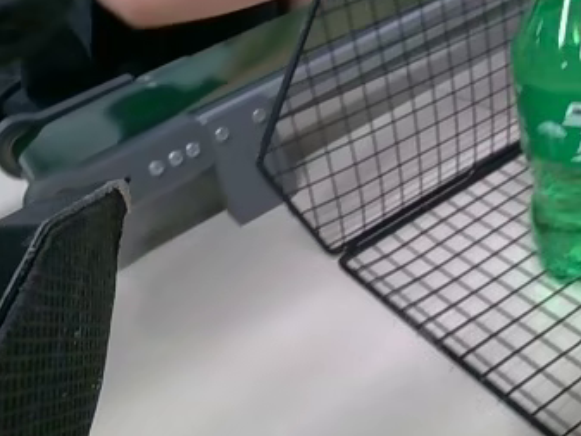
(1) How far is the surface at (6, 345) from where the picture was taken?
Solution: Its depth is about 64 mm.
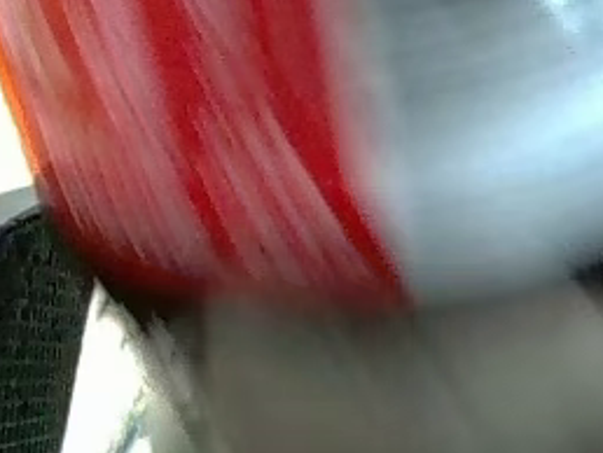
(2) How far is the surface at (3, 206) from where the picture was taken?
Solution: Its depth is about 82 mm.
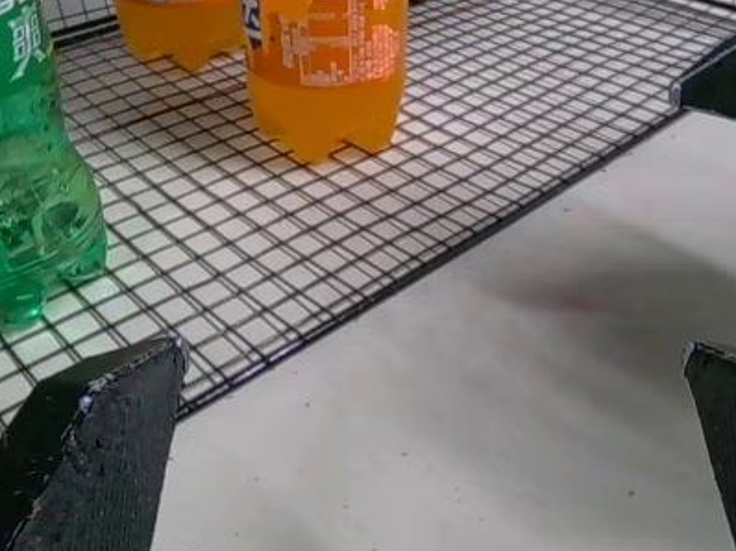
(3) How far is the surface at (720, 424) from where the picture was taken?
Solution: Its depth is about 94 mm.
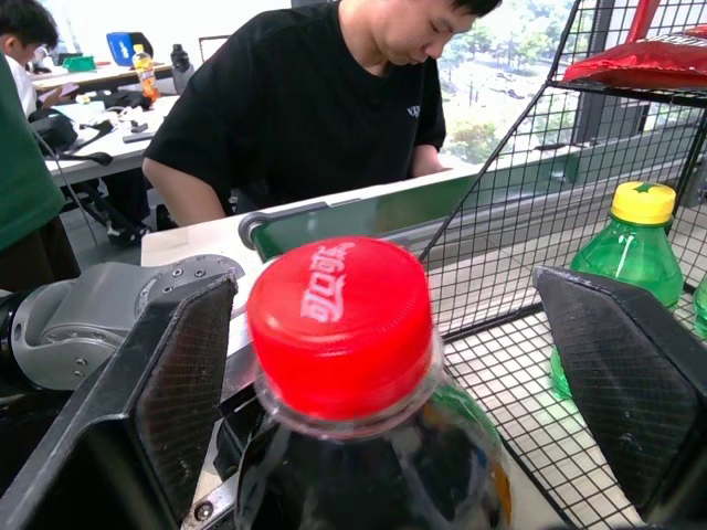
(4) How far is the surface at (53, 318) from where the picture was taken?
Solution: Its depth is about 228 mm.
